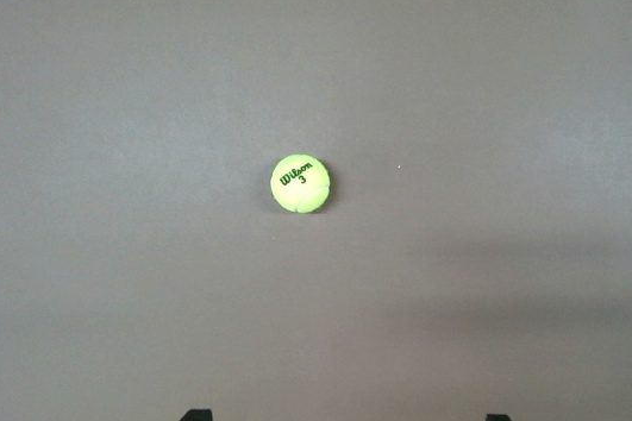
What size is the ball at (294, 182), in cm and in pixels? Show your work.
True size: about 6.9 cm
Opposite edges: (270, 180), (331, 186)
Apparent size = sqrt((331 - 270)^2 + (186 - 180)^2) = 61 px
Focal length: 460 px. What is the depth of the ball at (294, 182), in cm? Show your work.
Distance = focal length * true size / apparent size = 460 * 6.9 / 61 = 52.0 cm
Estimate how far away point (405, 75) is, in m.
0.567
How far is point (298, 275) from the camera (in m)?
0.603
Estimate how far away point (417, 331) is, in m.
0.620
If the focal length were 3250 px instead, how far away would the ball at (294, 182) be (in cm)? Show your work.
Distance = focal length * true size / apparent size = 3250 * 6.9 / 61 = 367.6 cm
